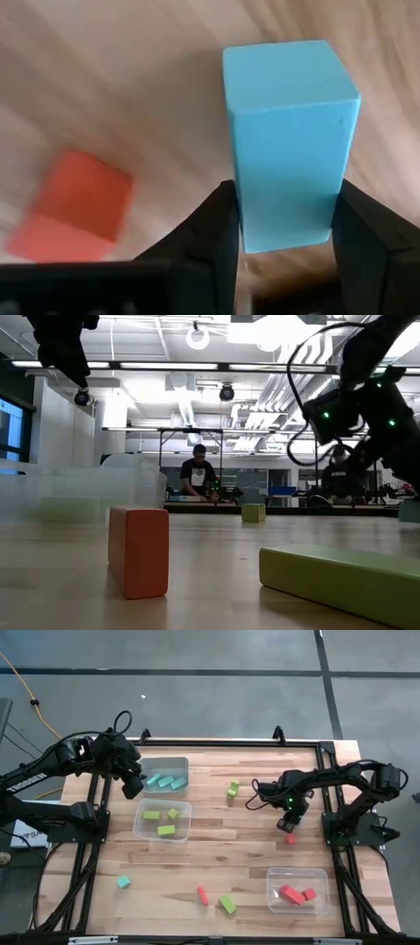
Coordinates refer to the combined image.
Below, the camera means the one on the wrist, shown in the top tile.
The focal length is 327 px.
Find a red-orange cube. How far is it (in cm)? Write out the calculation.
Position in the image: (74, 207)
Endpoints: (36, 196), (117, 238)
Size in pixels = sqrt((117 - 36)**2 + (238 - 196)**2) = 91 px
Actual size ~ 3.0 cm
Distance from the camera = focal length * actual size / size in pixels = 327 * 3.0 / 91 = 10.8 cm
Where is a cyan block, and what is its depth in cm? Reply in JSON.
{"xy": [289, 138], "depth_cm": 7.7}
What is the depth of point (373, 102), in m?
0.12
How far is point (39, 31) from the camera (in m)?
0.10
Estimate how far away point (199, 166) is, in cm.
13.5
